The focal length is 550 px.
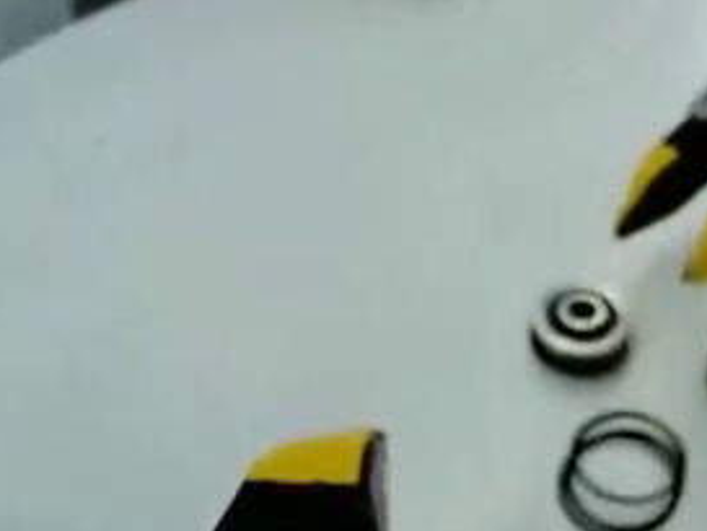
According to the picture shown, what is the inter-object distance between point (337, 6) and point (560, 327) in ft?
1.868

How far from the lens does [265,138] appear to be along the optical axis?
412 millimetres

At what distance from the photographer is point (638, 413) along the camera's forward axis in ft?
0.635

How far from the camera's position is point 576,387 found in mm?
211

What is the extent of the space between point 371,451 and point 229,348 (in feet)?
0.561

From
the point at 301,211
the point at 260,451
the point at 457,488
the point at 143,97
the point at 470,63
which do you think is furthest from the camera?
the point at 143,97

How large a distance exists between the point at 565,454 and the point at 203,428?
0.153 metres

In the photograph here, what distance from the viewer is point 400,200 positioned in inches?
12.80

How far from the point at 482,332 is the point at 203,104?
35.1 centimetres

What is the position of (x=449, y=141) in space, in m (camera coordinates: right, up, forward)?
(0.064, 0.085, 0.365)

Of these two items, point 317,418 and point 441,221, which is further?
point 441,221

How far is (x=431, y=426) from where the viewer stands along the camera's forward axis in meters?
0.215

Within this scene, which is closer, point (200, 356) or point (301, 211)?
point (200, 356)

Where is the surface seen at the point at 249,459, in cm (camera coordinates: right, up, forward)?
(-4.8, -8.0, 21.9)

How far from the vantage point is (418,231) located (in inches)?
11.91

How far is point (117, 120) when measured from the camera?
494 millimetres

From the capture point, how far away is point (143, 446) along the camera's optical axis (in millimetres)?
232

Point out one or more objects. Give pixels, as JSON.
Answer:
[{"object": "rings", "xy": [622, 477]}]
